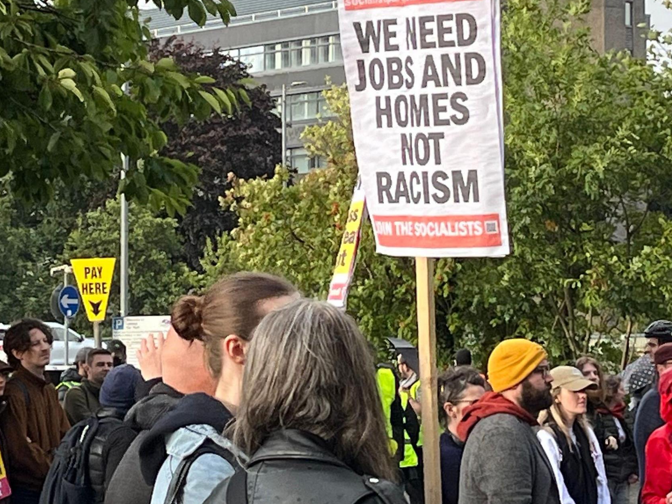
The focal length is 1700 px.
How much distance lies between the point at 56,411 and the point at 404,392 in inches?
208

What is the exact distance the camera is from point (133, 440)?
15.9 feet

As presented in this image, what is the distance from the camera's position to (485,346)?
27513mm

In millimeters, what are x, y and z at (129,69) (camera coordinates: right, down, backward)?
(-1186, -1049, -9884)

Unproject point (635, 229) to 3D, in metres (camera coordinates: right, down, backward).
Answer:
(4.66, -0.35, -26.31)

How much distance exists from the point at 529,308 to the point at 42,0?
16921mm

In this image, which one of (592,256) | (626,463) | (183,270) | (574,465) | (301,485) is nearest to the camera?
(301,485)

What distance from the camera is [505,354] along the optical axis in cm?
718

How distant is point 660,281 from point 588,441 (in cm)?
1648

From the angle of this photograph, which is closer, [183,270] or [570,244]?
[570,244]

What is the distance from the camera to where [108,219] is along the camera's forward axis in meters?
57.6

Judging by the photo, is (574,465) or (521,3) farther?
(521,3)

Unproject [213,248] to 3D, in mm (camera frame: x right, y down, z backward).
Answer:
(-4034, -103, -56754)

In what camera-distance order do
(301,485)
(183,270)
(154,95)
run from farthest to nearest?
(183,270) > (154,95) > (301,485)

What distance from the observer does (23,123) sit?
9299mm

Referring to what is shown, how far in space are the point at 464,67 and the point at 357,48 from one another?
0.55 m

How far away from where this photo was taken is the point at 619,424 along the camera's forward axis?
15006mm

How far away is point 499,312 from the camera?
26035 millimetres

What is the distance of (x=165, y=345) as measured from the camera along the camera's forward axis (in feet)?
16.1

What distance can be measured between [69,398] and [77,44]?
11.9 feet

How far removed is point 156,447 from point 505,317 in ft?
72.7

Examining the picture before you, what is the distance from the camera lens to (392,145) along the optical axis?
7.45m

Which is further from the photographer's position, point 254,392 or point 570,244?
point 570,244
